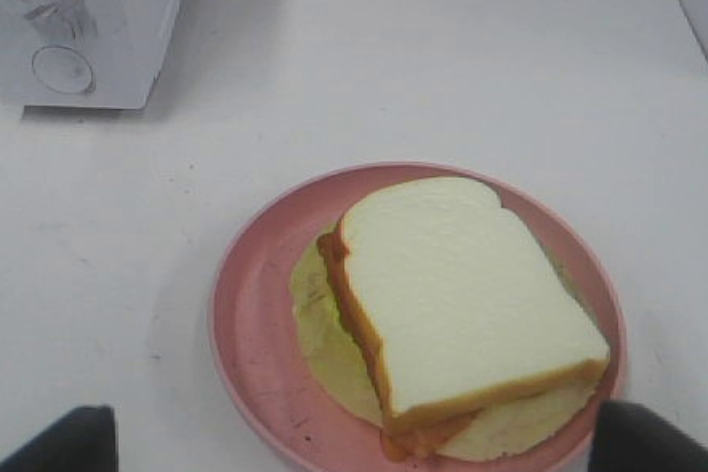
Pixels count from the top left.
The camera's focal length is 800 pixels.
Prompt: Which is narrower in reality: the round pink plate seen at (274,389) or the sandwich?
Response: the sandwich

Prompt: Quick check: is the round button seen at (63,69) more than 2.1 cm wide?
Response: yes

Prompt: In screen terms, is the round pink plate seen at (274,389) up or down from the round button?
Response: down

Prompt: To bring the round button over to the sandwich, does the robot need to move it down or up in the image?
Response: down

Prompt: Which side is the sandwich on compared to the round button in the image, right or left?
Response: right

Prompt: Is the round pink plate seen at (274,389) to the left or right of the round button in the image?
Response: right

